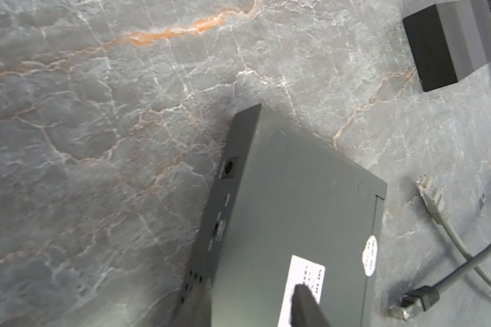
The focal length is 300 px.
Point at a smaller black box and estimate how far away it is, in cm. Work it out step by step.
Location: (452, 35)
Edge pixels: (442, 3), (464, 77)
Apparent size = √((464 − 442)² + (77 − 3)²) = 77 px
Real size ≈ 6.3 cm
Depth = focal length × real size / apparent size = 300 × 6.3 / 77 = 24.5 cm
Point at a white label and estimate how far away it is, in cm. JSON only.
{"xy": [370, 250], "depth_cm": 16.1}
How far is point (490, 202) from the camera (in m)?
0.32
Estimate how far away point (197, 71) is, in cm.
14.7
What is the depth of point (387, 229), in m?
0.21
